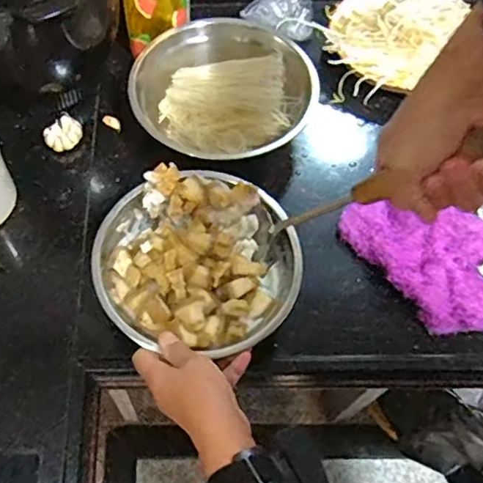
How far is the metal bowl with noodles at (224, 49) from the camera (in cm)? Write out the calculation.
Opposite edges: (127, 90), (319, 90)
Physical size ≈ 24.9 cm
Apparent size = 319 − 127 = 192 px
Focal length ≈ 560 px
Depth = focal length × physical size ÷ apparent size = 560 × 24.9 ÷ 192 = 72.6 cm
